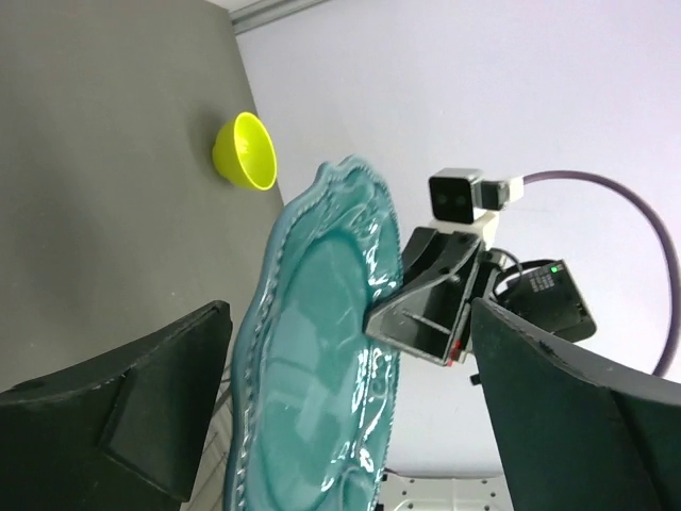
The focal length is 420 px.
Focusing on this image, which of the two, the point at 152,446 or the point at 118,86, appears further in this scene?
the point at 118,86

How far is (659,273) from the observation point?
2.305 ft

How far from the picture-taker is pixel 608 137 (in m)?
0.66

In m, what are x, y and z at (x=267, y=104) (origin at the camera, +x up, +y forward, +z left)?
(0.282, 0.772, 0.146)

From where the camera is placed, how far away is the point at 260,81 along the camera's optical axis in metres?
0.76

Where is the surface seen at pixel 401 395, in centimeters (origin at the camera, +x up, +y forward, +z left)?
(-30.2, 90.1, -12.1)

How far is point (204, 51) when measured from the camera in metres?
0.61

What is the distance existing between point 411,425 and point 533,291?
663mm

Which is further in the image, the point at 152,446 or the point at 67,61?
the point at 67,61

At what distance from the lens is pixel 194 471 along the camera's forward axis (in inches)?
4.61

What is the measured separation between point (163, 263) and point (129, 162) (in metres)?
0.12

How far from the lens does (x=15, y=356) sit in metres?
0.31

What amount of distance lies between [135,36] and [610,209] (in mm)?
742

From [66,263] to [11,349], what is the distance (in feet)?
0.27

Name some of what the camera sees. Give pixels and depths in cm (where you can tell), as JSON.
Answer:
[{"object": "plate", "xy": [319, 352], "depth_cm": 20.9}, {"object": "bowl", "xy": [245, 151]}]

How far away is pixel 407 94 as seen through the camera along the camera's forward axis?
27.94 inches

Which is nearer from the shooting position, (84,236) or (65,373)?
(65,373)

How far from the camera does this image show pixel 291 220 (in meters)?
0.14
